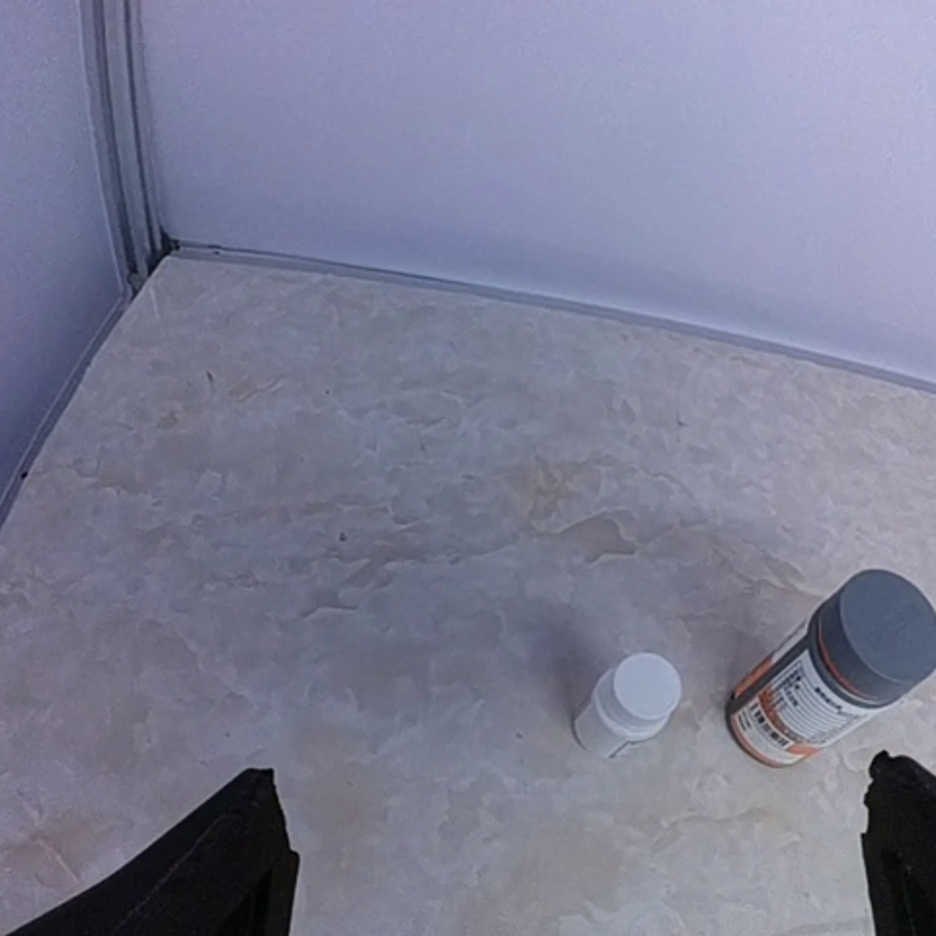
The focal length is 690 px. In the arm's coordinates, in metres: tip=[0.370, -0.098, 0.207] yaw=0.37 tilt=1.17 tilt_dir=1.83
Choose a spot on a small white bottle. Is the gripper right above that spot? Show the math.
Small white bottle: pixel (636, 697)
Spot straight below the gripper: (455, 902)
Gap right in the image ≈ 0.061 m
Gap up in the image ≈ 0.076 m
Image right, in the arm's axes = (cos(yaw), sin(yaw)) = (cos(0.37), sin(0.37)) = (0.932, 0.362)
Image up, in the arm's axes = (-sin(yaw), cos(yaw)) = (-0.362, 0.932)
Move = gap right · image right + gap up · image up = 0.061 · (0.932, 0.362) + 0.076 · (-0.362, 0.932) = (0.029, 0.093) m
Goal = tip + move = (0.370, -0.098) + (0.029, 0.093) = (0.399, -0.005) m
Distance to move = √(0.029² + 0.093²) = 0.097 m
Lined up (within 0.02 m)? 0.097 ≥ 0.02, so no
